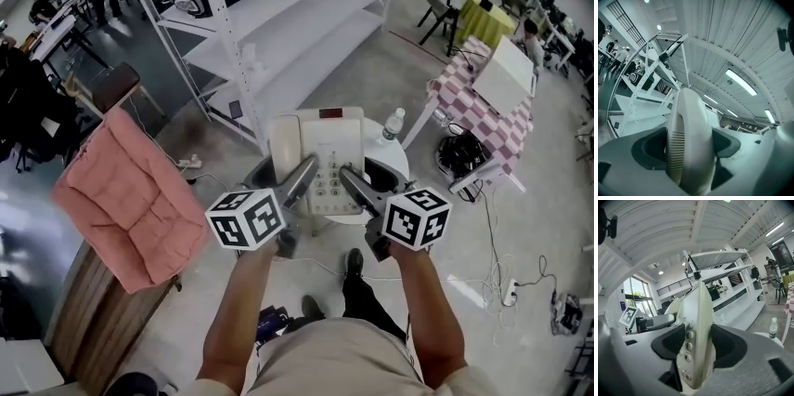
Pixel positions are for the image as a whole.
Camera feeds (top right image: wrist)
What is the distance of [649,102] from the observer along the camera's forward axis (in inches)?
54.13

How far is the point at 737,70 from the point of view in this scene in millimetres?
1600

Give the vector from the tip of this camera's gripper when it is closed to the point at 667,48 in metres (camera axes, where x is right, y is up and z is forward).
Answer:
(-0.291, 0.617, 0.367)

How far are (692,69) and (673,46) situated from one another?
8.679ft

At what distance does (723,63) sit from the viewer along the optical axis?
1711 mm

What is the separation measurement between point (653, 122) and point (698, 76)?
302.7 centimetres

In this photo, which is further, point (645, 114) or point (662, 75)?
point (662, 75)

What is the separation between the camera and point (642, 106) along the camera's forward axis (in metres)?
0.88

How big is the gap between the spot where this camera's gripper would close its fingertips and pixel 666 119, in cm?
250.7

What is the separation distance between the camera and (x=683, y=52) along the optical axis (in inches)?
30.21

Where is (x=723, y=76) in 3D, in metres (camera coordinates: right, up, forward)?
(1.151, 0.888, 2.259)

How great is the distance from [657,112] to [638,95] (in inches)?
34.24

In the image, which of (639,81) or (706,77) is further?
(706,77)

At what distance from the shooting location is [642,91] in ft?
1.77

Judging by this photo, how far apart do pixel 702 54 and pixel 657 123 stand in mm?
2792

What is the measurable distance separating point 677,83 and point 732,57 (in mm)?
2252

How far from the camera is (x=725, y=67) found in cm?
180.0

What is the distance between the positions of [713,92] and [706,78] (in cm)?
146.3

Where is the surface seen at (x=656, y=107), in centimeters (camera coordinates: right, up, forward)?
(-117.4, -27.5, 146.8)

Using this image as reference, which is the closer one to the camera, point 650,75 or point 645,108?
point 650,75

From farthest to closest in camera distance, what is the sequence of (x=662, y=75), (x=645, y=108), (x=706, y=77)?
1. (x=706, y=77)
2. (x=662, y=75)
3. (x=645, y=108)

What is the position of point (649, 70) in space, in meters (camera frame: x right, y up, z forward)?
(-0.462, 0.290, 0.443)

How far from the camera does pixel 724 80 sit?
243.3cm

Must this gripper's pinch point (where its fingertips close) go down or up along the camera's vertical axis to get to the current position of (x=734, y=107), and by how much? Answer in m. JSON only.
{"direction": "down", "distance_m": 0.698}

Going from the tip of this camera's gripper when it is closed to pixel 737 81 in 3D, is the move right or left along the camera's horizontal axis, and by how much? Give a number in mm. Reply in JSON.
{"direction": "right", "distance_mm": 1276}

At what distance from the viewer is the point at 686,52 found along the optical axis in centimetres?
173.0

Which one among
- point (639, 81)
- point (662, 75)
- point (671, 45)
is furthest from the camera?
point (662, 75)
